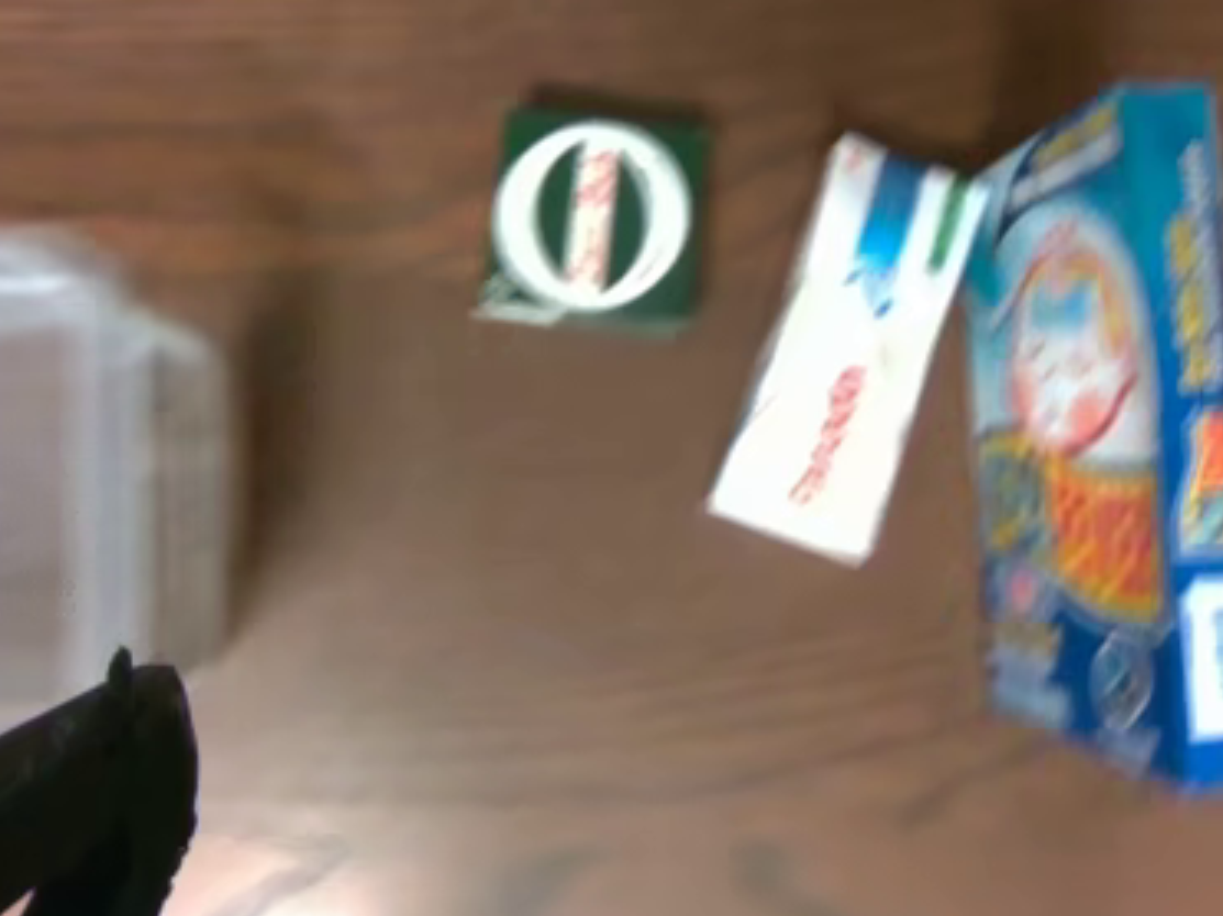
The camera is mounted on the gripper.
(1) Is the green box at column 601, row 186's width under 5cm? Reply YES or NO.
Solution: NO
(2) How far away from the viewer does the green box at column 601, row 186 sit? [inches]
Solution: 12.8in
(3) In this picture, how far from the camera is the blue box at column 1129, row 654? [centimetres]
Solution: 26.5cm
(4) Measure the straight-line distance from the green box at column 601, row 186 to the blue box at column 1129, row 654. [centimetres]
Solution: 19.6cm
